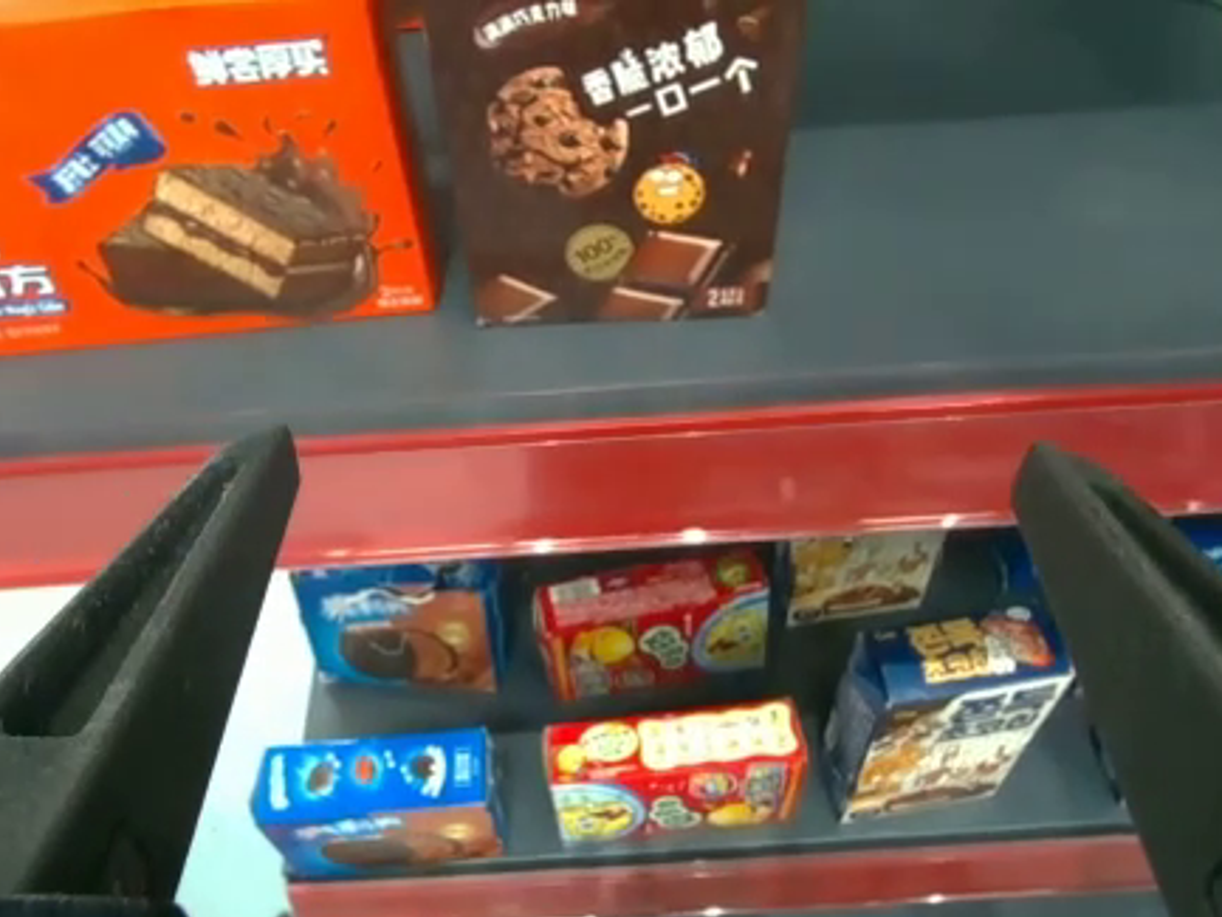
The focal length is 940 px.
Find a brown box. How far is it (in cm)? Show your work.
Position in the image: (616, 100)
Endpoints: (452, 162), (783, 162)
Size in pixels = 783 − 452 = 331 px
Actual size ≈ 8.2 cm
Distance from the camera = focal length × actual size ÷ size in pixels = 940 × 8.2 ÷ 331 = 23.3 cm
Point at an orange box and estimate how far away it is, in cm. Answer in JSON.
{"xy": [69, 173], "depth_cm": 24.4}
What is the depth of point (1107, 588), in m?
0.105
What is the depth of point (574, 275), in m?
0.260
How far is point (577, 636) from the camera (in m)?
0.593
